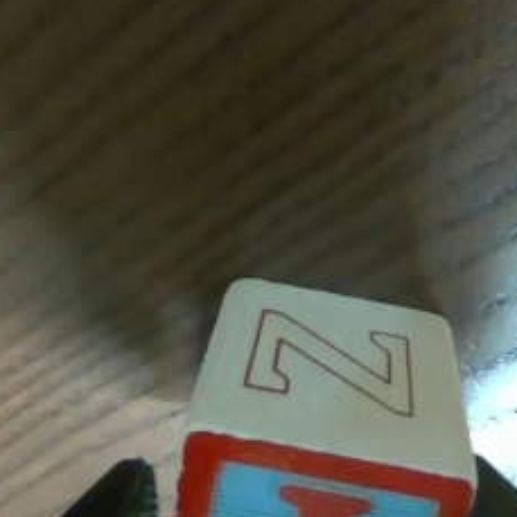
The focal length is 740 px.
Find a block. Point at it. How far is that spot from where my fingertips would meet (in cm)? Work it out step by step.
Where the fingertips would meet: at (289, 513), depth ≈ 9.5 cm
Block: at (326, 482), depth ≈ 7.2 cm
Ahead = object depth - fingertip depth = 7.2 - 9.5 = -2.3 cm
Right of the fingertips ≈ 0.4 cm
Down from the fingertips ≈ -1.2 cm
Straight-line distance = sqrt(ahead^2 + right^2 + down^2) = sqrt((-2.3)^2 + 0.4^2 + (-1.2)^2) = 2.6 cm
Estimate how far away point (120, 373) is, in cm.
11.0
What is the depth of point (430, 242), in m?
0.095
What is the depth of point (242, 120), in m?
0.090
